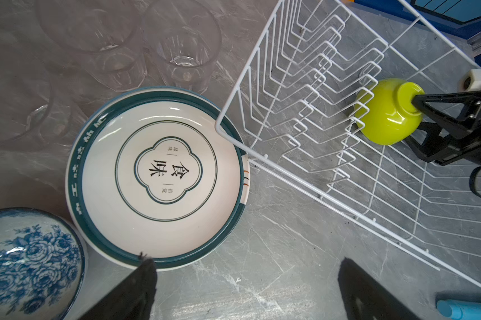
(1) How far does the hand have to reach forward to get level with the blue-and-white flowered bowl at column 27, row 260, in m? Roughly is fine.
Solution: 0.08
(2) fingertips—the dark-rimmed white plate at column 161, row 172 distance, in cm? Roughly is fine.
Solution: 18
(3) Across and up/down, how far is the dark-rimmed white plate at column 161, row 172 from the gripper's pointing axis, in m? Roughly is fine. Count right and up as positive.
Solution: (-0.11, -0.03)
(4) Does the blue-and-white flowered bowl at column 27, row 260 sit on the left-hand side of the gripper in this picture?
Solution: Yes
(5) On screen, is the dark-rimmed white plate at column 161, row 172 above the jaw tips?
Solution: Yes
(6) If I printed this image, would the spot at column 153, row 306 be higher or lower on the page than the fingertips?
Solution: Lower
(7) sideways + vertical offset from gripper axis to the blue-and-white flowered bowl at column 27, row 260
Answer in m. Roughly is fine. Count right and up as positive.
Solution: (-0.24, -0.09)
